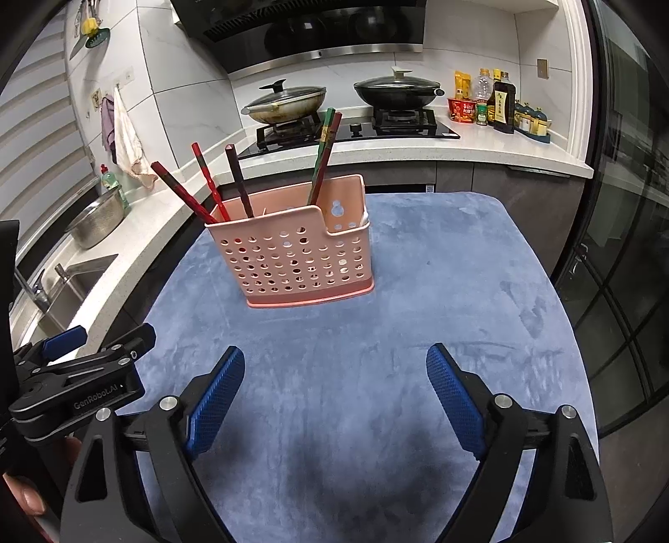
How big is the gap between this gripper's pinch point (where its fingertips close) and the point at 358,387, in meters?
0.157

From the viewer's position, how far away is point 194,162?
766 millimetres

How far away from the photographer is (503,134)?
2.420 feet

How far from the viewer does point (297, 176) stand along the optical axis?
2.359ft

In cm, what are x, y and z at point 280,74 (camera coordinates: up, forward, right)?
(97.0, 91.5, -26.1)

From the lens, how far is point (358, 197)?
0.999ft

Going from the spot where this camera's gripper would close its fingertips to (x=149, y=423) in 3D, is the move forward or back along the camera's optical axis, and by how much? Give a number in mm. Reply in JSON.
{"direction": "back", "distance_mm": 74}

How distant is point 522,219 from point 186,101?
1297 mm

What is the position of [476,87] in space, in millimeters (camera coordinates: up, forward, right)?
(881, 798, 637)

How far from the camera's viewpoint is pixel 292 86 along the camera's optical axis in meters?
0.962

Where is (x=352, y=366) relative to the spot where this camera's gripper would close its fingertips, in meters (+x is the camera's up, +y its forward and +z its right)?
(-0.061, 0.153, 0.017)

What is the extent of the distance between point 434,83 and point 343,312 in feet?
3.003

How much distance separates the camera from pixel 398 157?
64.7cm

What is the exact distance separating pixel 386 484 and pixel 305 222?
27.7cm

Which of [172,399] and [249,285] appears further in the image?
[249,285]

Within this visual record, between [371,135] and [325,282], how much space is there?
2.062 feet

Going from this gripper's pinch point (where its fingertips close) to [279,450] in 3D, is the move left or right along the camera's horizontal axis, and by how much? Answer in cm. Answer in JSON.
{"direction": "left", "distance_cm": 6.0}

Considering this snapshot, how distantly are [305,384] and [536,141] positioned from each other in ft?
3.751

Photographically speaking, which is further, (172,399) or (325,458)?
(325,458)

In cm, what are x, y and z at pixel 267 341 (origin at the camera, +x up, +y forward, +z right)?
(-7.9, 32.2, -8.9)

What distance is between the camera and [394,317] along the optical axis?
0.319m

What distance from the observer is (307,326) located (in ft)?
1.087

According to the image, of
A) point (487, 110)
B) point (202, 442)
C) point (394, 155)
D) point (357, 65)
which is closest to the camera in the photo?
point (202, 442)

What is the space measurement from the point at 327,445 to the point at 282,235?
0.744ft

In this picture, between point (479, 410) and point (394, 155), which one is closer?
point (479, 410)

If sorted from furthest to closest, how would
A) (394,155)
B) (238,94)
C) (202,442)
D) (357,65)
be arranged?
(238,94) > (357,65) > (394,155) > (202,442)

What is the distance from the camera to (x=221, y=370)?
3.47 inches
